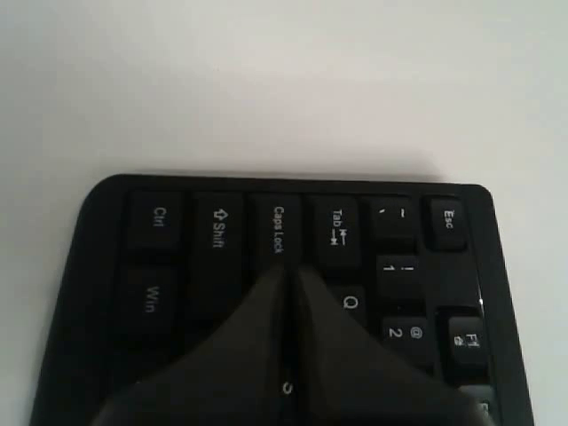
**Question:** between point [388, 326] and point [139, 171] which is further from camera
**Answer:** point [139, 171]

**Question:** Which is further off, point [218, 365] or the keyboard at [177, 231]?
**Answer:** keyboard at [177, 231]

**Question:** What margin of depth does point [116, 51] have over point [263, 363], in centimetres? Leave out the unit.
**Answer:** 10.4

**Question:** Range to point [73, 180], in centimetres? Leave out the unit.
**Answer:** 15.2

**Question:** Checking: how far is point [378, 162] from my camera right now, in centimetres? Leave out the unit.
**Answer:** 17.2

